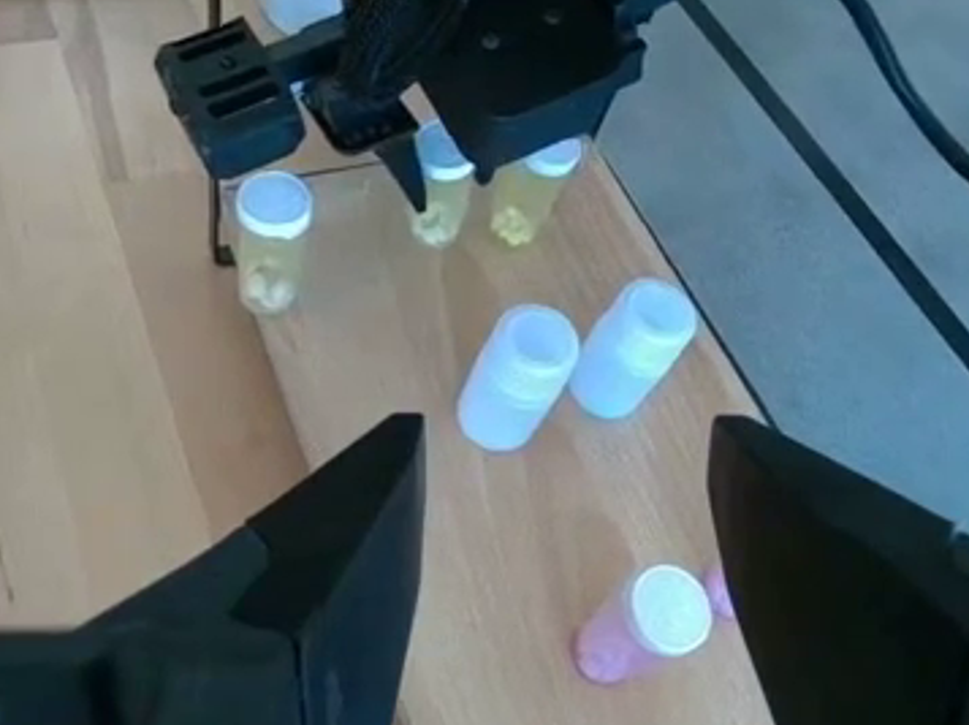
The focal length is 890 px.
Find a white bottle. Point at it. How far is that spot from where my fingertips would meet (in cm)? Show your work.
Where the fingertips would meet: at (567, 464), depth ≈ 10.9 cm
White bottle: at (641, 332), depth ≈ 33.3 cm
Ahead = object depth - fingertip depth = 33.3 - 10.9 = 22.4 cm
Right of the fingertips ≈ 5.0 cm
Down from the fingertips ≈ -1.1 cm
Total distance = sqrt(ahead^2 + right^2 + down^2) = sqrt(22.4^2 + 5.0^2 + (-1.1)^2) = 23.0 cm
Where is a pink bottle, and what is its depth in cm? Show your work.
Location: (650, 628)
Edge pixels: (622, 590), (658, 663)
Size in the image = sqrt((658 - 622)^2 + (663 - 590)^2) = 81 px
Physical size ≈ 2.4 cm
Distance = focal length * physical size / size in the image = 890 * 2.4 / 81 = 26.4 cm
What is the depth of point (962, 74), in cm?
227.0
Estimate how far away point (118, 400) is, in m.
0.375
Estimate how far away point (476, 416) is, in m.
0.341
